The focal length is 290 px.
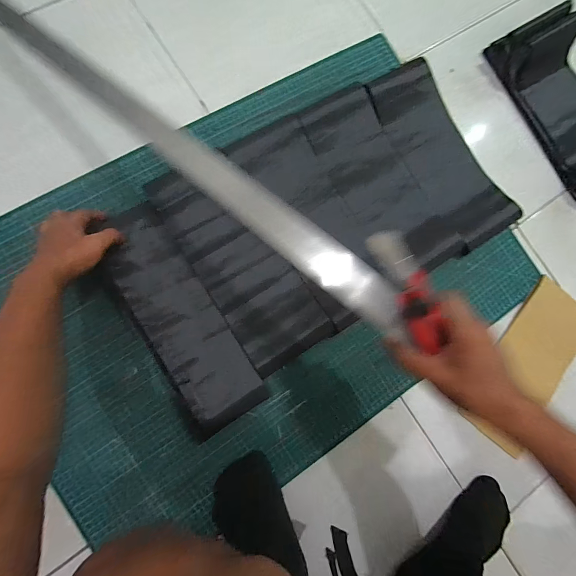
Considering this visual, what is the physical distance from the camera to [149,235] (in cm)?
45.7

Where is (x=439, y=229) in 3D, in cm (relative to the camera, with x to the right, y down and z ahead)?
(27.2, -10.6, 52.4)

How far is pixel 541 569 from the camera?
1.846 feet

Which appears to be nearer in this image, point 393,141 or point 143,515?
point 143,515

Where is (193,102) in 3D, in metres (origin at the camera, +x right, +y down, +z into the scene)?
(-0.170, -0.332, 0.521)

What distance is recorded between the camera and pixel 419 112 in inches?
21.68

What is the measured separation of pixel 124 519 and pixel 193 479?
0.11 meters

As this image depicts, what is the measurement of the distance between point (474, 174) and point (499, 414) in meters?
0.46

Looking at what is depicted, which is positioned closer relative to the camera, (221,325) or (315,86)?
(221,325)

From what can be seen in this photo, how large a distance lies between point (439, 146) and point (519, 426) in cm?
49.7

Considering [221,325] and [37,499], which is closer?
[37,499]

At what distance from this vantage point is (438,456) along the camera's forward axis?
0.50 m

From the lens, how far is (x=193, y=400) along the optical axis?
43.1cm

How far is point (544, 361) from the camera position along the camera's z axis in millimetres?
567

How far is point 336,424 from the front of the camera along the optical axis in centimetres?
49.2

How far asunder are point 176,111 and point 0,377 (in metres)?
0.46

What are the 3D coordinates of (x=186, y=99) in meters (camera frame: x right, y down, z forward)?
(-0.180, -0.335, 0.517)

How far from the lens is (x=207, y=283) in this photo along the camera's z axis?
0.48m

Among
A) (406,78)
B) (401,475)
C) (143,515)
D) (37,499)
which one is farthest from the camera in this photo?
(406,78)

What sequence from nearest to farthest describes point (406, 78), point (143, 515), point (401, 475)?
point (143, 515)
point (401, 475)
point (406, 78)

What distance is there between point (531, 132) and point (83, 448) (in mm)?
996

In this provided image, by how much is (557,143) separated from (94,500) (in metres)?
1.04

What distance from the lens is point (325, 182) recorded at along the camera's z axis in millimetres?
522
